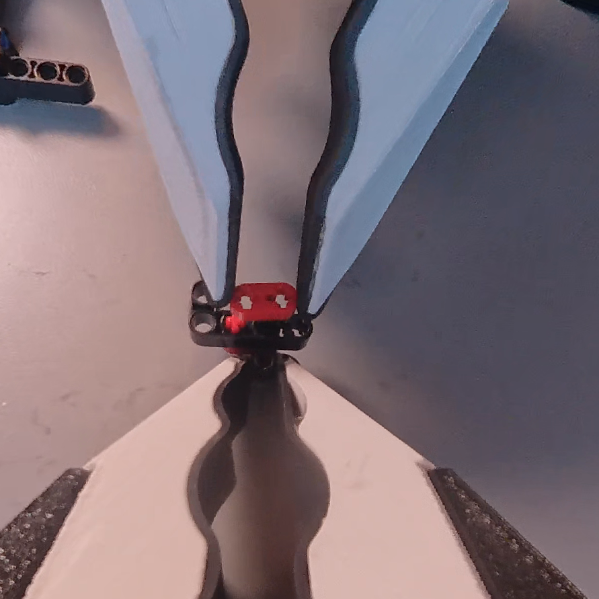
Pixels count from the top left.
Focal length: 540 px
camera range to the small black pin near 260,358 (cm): 13.9
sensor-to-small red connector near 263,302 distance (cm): 12.6
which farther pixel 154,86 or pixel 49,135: pixel 49,135
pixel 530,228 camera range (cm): 18.9
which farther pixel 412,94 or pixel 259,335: pixel 259,335
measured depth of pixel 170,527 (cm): 7.7
